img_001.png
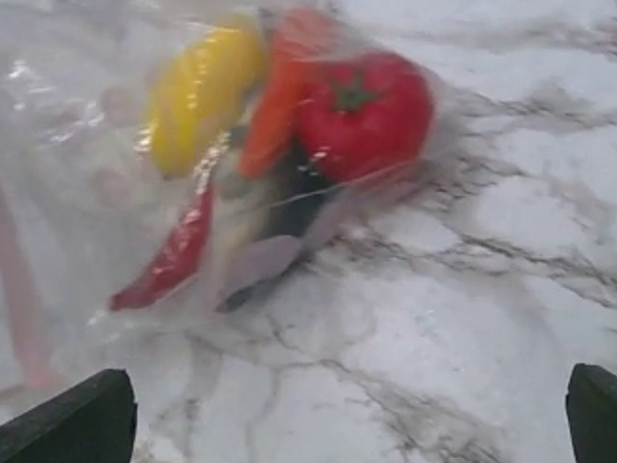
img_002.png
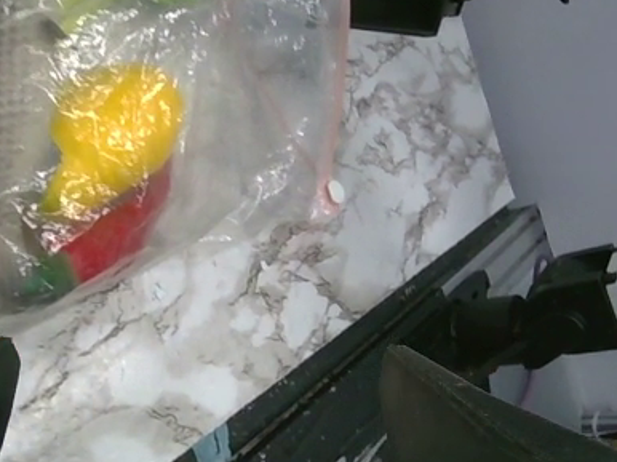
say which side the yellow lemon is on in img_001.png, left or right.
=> left
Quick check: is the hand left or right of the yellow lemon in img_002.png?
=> right
